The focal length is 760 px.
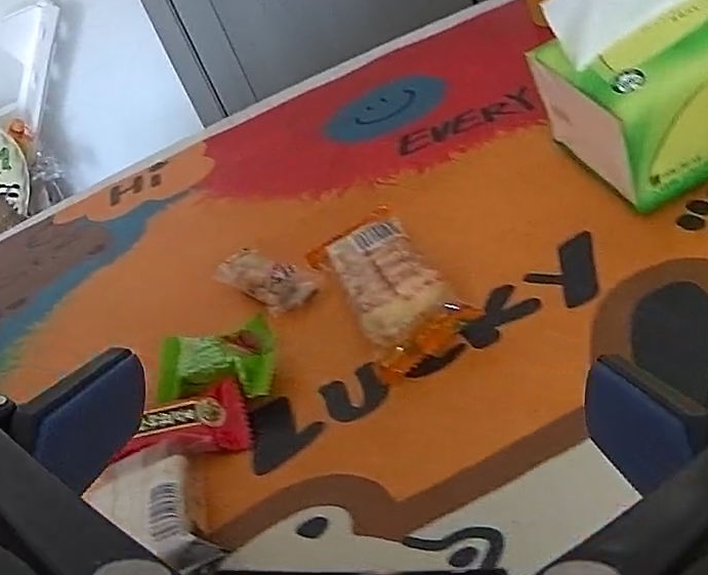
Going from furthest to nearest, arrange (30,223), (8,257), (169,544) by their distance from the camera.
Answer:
(30,223)
(8,257)
(169,544)

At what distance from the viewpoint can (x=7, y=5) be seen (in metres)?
1.766

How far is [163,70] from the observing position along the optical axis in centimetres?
195.2

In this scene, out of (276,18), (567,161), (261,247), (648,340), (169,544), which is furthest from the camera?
(276,18)

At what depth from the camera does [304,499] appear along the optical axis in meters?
0.289

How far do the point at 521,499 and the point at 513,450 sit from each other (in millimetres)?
23

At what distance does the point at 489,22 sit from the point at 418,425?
1.397 feet

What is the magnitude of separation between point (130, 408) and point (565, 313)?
22.4 centimetres

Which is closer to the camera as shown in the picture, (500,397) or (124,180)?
(500,397)

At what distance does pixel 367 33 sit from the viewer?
2.030 m

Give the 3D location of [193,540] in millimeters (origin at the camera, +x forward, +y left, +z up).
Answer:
(256, 56, -90)

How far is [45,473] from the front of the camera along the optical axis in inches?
3.00

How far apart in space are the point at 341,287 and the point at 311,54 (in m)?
1.760

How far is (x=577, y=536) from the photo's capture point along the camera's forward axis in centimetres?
23.0

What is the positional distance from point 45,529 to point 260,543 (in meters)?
0.224

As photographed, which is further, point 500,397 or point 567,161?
point 567,161

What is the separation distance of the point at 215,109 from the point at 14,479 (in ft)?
6.767

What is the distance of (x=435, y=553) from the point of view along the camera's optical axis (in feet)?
0.812

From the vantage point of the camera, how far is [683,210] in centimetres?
32.9

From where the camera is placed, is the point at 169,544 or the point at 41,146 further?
the point at 41,146

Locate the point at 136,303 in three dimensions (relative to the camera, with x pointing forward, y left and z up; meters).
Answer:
(0.461, 0.134, -0.012)

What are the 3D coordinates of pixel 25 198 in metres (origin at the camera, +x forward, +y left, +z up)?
(1.740, 0.802, 0.199)

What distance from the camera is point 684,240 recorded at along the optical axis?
12.33 inches
